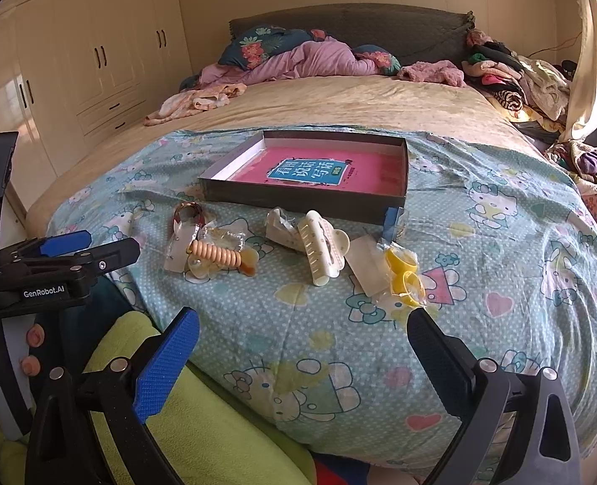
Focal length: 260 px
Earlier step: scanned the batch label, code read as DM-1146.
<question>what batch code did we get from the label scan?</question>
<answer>The batch code was DM-1146.</answer>
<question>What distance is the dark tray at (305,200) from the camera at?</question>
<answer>The dark tray at (305,200) sits about 0.326 meters away.</answer>
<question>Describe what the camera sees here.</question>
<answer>Gripper jaws with blue pads face a bed covered by a light blue cartoon-print cloth, with hair accessories and a shallow box laid out on it and clothes piled up behind.</answer>
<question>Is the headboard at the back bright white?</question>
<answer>No, the headboard is dark grey.</answer>
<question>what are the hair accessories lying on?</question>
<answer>the light blue cartoon-print cloth</answer>
